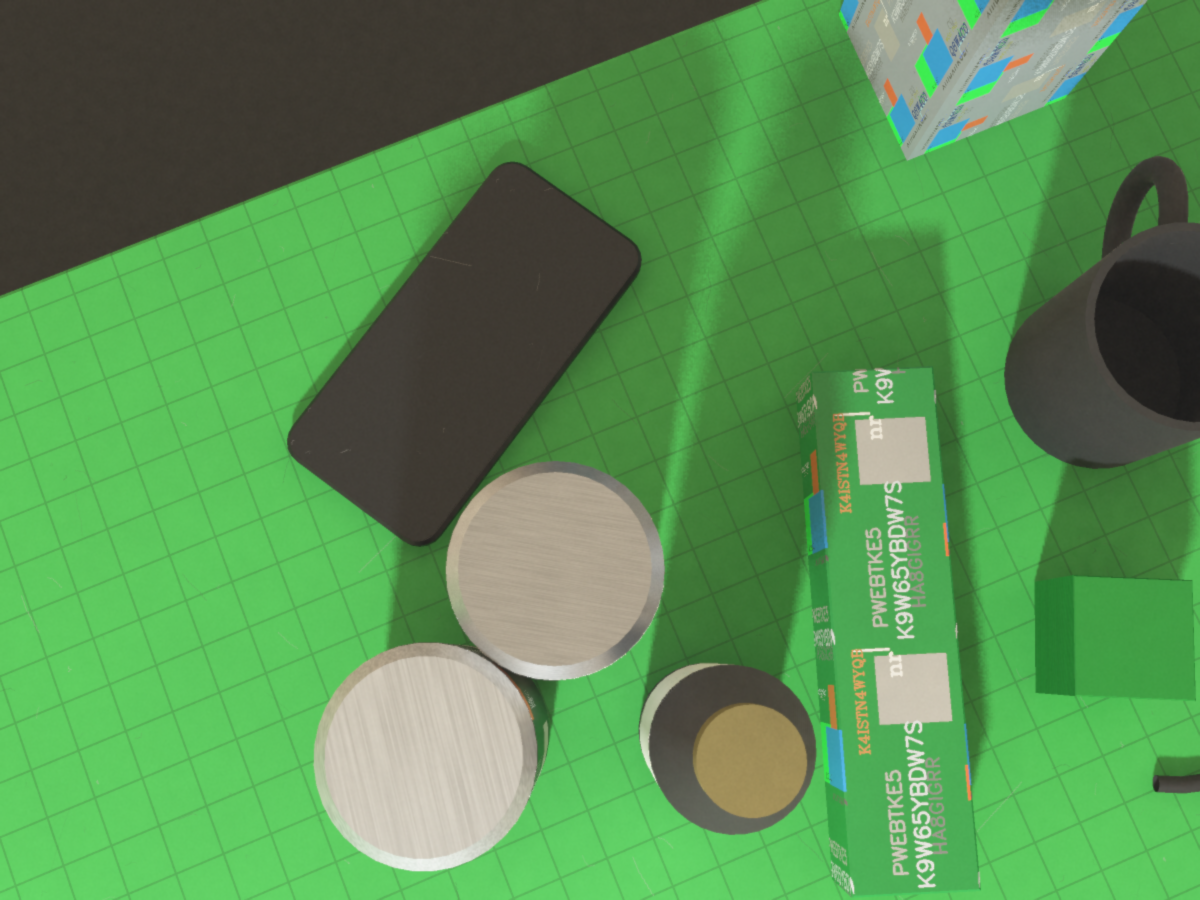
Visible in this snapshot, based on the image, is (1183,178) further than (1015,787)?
No

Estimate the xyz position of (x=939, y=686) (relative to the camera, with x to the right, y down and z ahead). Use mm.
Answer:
(121, 84, 469)

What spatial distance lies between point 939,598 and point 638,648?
0.380 ft

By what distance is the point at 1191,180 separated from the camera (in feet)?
1.775

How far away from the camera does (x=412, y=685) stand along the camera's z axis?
387 mm

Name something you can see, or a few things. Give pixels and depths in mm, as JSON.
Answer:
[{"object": "box", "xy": [886, 634], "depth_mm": 472}, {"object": "bottle", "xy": [728, 746], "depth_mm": 356}]

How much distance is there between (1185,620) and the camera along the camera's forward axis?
470 millimetres

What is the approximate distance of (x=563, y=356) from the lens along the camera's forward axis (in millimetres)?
519

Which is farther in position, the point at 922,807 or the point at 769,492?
the point at 769,492

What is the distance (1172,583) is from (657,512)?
0.624 ft

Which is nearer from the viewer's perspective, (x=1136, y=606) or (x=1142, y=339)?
(x=1136, y=606)

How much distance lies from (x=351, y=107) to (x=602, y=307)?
110.0 centimetres

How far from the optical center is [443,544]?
1.692 ft

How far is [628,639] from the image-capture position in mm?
391

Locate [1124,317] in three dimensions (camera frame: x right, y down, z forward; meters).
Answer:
(0.211, -0.053, 0.528)

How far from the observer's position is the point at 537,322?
20.53 inches

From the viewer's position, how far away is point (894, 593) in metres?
0.474

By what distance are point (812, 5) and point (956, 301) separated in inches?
5.49
